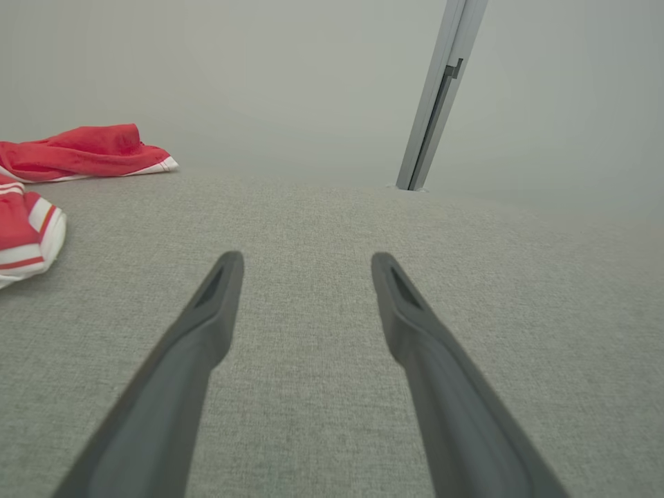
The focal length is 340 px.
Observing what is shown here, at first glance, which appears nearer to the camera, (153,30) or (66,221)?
(66,221)

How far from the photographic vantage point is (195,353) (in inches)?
2.87

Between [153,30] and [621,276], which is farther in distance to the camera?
[153,30]

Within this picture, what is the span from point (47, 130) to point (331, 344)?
31.83 inches

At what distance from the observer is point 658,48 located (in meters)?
0.597

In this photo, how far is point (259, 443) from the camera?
0.533ft

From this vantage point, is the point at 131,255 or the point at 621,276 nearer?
the point at 131,255

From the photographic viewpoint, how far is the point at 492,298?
0.884 ft

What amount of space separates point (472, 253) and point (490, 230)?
0.066 metres

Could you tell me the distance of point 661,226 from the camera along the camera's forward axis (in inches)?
19.12

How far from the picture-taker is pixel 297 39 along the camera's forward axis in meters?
0.586

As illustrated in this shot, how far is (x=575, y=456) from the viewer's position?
0.181 meters

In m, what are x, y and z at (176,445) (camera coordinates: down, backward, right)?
(0.036, -0.061, -0.029)

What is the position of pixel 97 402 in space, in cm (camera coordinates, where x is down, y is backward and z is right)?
(7.8, -16.4, -11.8)

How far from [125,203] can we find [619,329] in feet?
1.432

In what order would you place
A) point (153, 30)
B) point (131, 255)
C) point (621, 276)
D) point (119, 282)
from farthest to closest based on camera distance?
point (153, 30)
point (621, 276)
point (131, 255)
point (119, 282)

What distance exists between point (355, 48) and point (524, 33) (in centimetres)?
30.3

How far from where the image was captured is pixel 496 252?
328 mm

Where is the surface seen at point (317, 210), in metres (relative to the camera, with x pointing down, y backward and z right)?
(-0.040, -0.353, -0.016)

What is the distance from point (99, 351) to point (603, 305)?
371mm

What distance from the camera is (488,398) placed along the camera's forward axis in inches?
2.48

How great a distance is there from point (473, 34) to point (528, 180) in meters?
0.337

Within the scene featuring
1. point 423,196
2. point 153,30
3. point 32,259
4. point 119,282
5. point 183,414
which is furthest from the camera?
point 153,30
